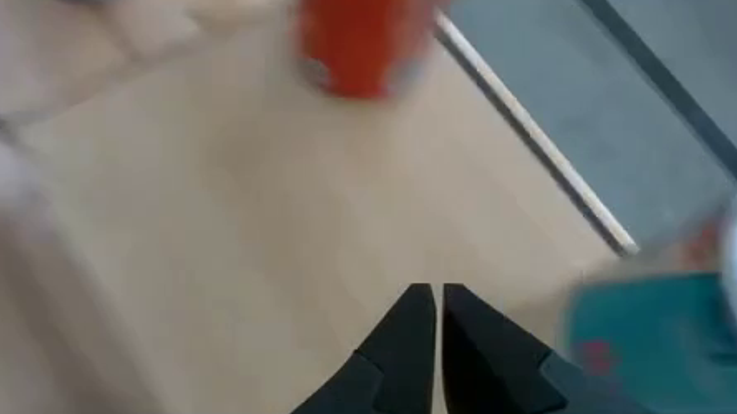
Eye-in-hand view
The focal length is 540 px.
<question>Which is at a greater distance from the camera, the spot at pixel (214, 224) or the spot at pixel (613, 221)?</question>
<answer>The spot at pixel (613, 221) is deeper.</answer>
<question>I'd like the distance from the camera to the spot at pixel (156, 139).</question>
<answer>I'd say 24.0 cm.</answer>
<question>Is the spot at pixel (694, 196) nearer the camera than the spot at pixel (123, 131) is? Write 1 for yes and 0 for no.</question>
<answer>0</answer>
<question>Please report the distance between the lens and the spot at pixel (312, 126).</question>
<answer>The camera is 25.2 cm from the spot at pixel (312, 126).</answer>
<question>Could you estimate how far the spot at pixel (176, 204) is from the camera?</question>
<answer>The depth is 23.1 cm.</answer>
<question>Checking: how far is the spot at pixel (123, 131) from the spot at pixel (176, 204)?</question>
<answer>I get 4.2 cm.</answer>
